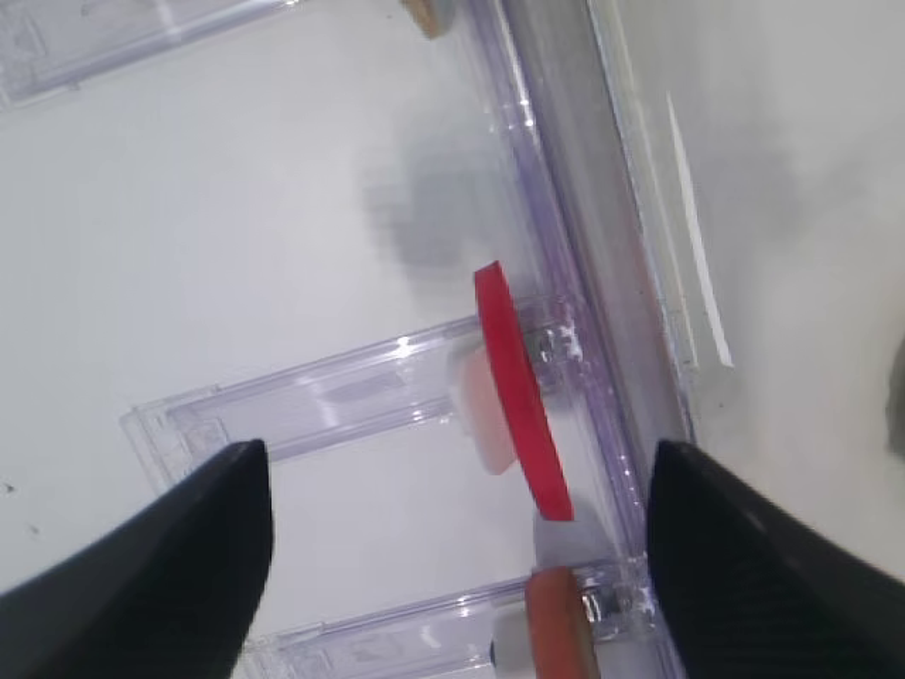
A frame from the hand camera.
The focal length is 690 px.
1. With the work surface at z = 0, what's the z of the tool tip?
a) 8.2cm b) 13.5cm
b
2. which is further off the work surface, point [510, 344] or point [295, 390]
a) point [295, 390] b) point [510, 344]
b
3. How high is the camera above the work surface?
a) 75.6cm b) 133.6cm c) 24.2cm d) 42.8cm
c
